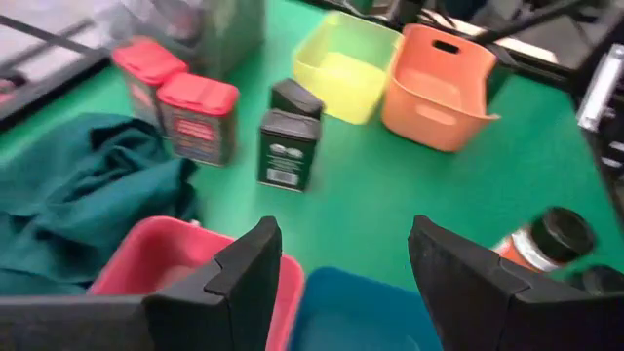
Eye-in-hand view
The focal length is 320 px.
If the image were flipped top to bottom before planning, on which side, right or left, would the teal cloth near column 96, row 178 appear? -> Left
With pixel x growing to the right, is the gripper's x-coordinate smaller or larger than the dark lid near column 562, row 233's in the camera image? -> Smaller
